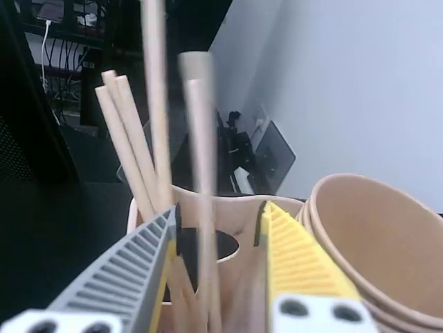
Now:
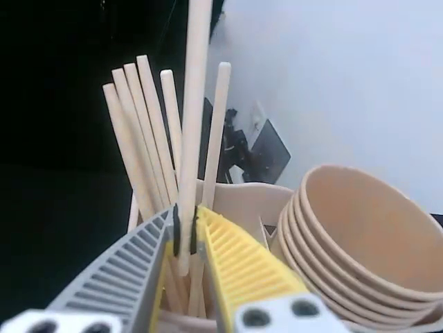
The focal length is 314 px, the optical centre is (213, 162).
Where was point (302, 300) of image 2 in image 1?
on the gripper
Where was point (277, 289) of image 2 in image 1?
on the gripper
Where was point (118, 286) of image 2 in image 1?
on the gripper
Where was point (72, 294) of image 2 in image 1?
on the gripper
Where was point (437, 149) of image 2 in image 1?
out of view
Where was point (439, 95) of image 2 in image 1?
out of view
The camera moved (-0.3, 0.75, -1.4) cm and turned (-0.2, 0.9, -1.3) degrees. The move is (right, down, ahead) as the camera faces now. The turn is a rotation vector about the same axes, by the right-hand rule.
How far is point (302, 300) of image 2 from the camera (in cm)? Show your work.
Same point in image 1: it moves with the camera, so can't triangulate
Depth ≈ 7.6 cm
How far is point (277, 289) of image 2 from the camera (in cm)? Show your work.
Same point in image 1: it moves with the camera, so can't triangulate
Depth ≈ 8.4 cm
